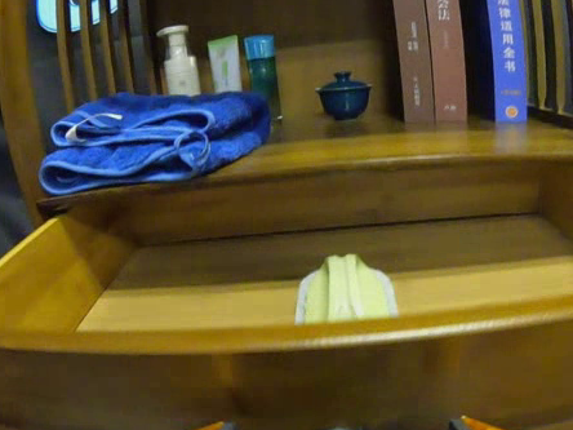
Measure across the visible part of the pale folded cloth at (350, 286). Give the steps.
Physical size ~ 6.9 cm
Edge pixels: (298, 291), (391, 283)
Size in the image = sqrt((391 - 298)**2 + (291 - 283)**2) = 93 px
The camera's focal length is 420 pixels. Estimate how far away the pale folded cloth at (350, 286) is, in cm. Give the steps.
Depth = focal length * physical size / size in the image = 420 * 6.9 / 93 = 31.2 cm
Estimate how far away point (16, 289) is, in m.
0.255
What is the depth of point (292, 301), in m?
0.350
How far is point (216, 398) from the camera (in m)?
0.141
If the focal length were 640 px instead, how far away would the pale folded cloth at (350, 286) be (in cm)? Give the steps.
Depth = focal length * physical size / size in the image = 640 * 6.9 / 93 = 47.5 cm
